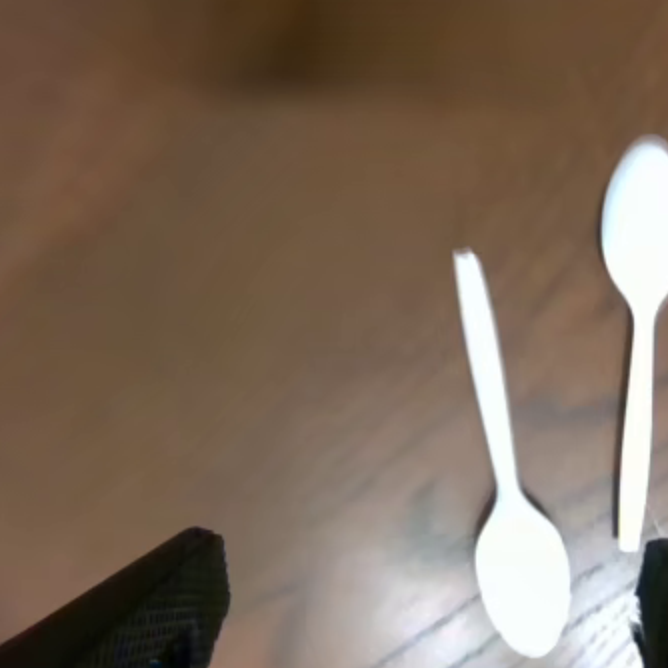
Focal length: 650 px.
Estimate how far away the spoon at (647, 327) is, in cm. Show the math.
Physical size ~ 15.1 cm
Edges: (647, 137), (647, 501)
Size in pixels = 501 - 137 = 364 px
Distance = focal length * physical size / size in pixels = 650 * 15.1 / 364 = 27.0 cm
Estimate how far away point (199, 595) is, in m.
0.092
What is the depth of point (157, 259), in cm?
26.9
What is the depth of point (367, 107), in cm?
26.0
